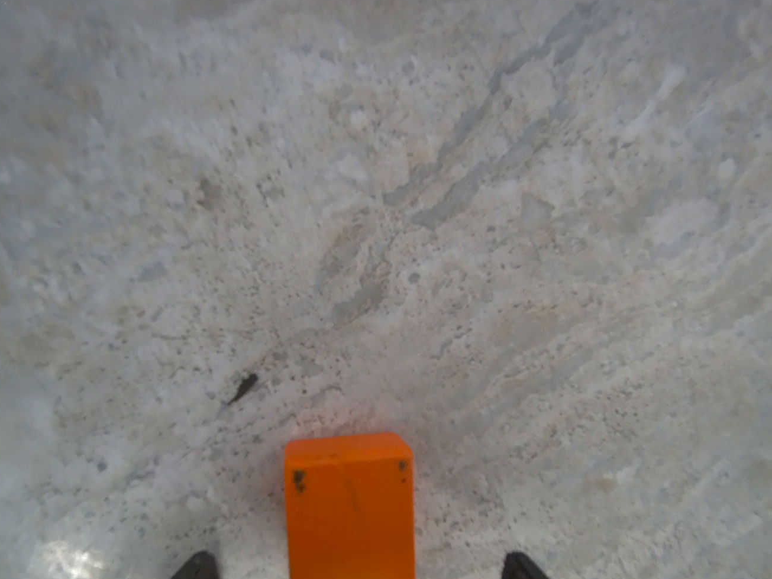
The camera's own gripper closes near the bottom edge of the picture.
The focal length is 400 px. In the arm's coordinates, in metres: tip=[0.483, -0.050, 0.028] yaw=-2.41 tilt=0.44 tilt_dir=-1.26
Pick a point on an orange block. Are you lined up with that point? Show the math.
Orange block: at (350, 560)
Spot straight below the gripper: (362, 567)
Offset right in the picture: about -0.004 m
Offset up in the picture: about 0.005 m
Picture right, in the arm's axes = (cos(yaw), sin(yaw)) = (cos(-2.41), sin(-2.41)) = (-0.744, -0.668)
Picture up, in the arm's axes = (-sin(yaw), cos(yaw)) = (0.668, -0.744)
Move = offset right * picture right + offset up * picture up = -0.004 * (-0.744, -0.668) + 0.005 * (0.668, -0.744) = (0.006, -0.001) m
Target = tip + move = (0.483, -0.050) + (0.006, -0.001) = (0.489, -0.051) m
Length of the move = sqrt(0.006^2 + (-0.001)^2) = 0.006 m
Lined up (within 0.02 m)? 0.006 < 0.02, so yes
